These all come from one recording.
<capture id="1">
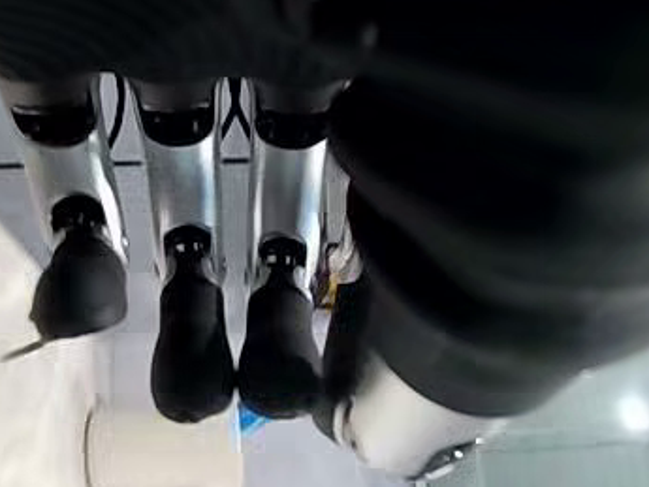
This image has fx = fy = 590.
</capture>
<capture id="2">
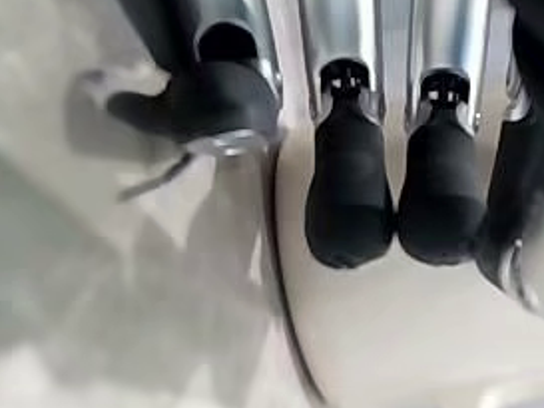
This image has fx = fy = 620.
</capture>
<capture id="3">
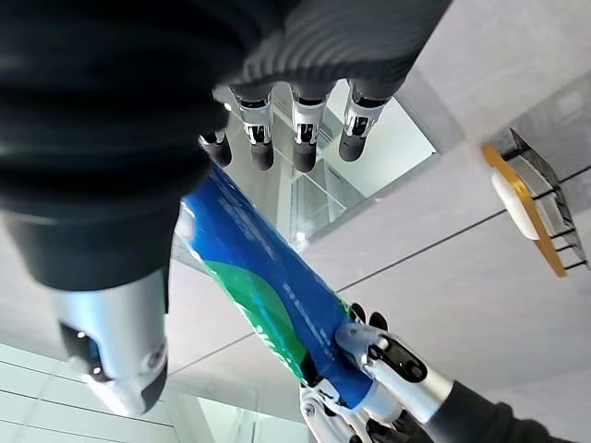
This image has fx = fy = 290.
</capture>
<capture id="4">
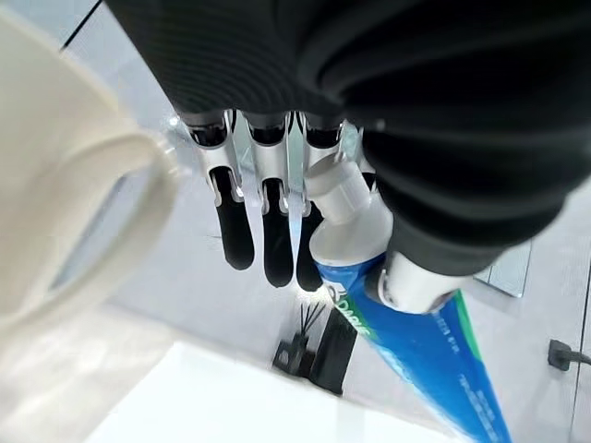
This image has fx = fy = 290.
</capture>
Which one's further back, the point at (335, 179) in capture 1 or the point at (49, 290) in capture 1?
point at (335, 179) in capture 1
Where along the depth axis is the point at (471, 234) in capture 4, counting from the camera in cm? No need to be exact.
6
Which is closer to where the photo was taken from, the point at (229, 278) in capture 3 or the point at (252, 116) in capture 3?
point at (252, 116) in capture 3
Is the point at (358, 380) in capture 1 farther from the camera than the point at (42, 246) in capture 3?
yes
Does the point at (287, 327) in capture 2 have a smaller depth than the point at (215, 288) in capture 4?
yes
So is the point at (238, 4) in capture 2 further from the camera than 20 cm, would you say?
no
